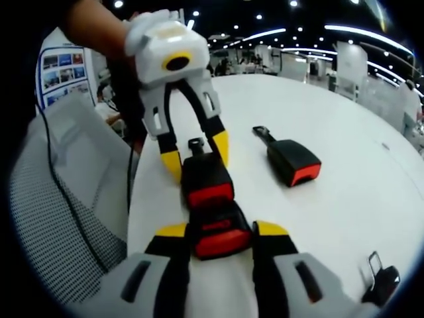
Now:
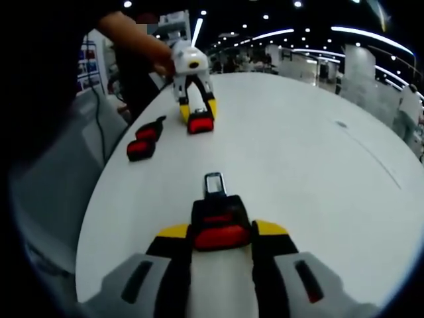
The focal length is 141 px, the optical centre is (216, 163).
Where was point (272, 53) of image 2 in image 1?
[262, 54]
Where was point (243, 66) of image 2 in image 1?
[234, 68]
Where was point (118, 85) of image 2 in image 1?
[110, 92]
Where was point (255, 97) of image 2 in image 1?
[297, 109]
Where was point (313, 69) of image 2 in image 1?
[303, 67]
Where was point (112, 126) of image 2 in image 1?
[111, 161]
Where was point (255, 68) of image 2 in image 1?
[246, 69]
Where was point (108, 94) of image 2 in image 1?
[98, 102]
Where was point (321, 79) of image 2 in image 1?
[312, 76]
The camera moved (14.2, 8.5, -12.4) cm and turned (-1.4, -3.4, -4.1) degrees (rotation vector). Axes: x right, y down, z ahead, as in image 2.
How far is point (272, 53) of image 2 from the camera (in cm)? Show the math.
In image 1: (262, 54)
Lens distortion: too large to triangulate
Depth by eye ≈ 392.2 cm
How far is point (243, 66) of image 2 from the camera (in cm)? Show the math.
In image 1: (234, 68)
Lens distortion: too large to triangulate
Depth by eye ≈ 445.9 cm
